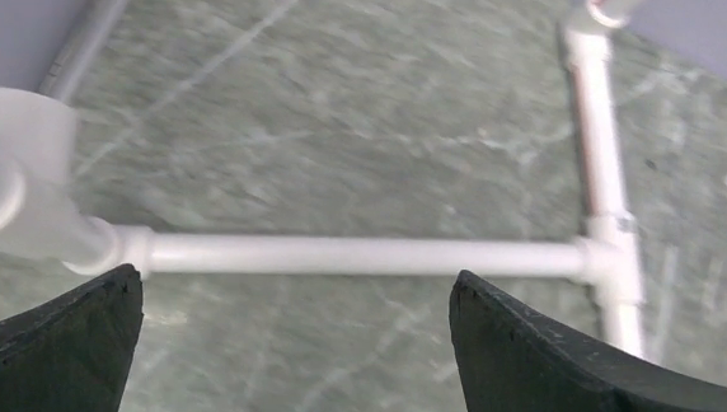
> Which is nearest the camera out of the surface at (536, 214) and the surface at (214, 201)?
surface at (214, 201)
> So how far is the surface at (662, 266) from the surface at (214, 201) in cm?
35.4
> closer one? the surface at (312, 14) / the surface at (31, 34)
surface at (31, 34)
